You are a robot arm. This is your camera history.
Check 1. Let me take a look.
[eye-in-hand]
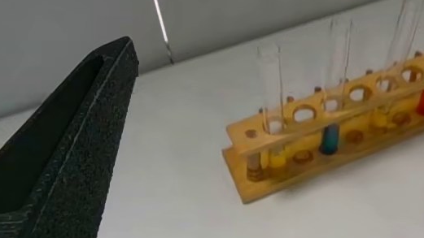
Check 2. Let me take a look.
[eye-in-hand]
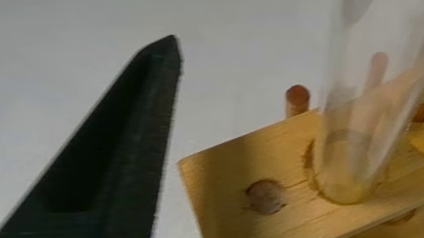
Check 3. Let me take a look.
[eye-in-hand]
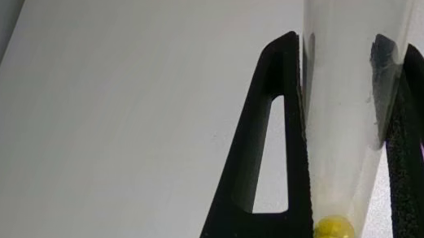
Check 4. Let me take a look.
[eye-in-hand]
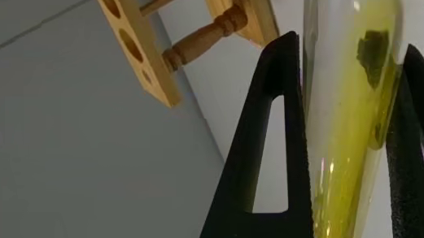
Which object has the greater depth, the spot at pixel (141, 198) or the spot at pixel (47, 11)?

The spot at pixel (141, 198).

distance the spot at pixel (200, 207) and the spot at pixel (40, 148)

Around 23.5 cm.

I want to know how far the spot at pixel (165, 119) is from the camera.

Around 62.1 cm.

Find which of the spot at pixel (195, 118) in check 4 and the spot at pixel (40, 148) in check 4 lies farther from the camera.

The spot at pixel (195, 118) in check 4.

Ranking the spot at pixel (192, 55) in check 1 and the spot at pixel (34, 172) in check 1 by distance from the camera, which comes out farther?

The spot at pixel (192, 55) in check 1.

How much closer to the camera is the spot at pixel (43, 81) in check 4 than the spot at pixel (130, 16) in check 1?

8.5 cm.

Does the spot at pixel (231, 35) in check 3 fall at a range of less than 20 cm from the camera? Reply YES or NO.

NO.

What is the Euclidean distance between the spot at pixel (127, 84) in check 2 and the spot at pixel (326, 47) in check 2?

Around 17.8 cm.

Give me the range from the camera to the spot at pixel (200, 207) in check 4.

Around 71.0 cm.

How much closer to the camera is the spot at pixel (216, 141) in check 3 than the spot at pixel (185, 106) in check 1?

22.8 cm.

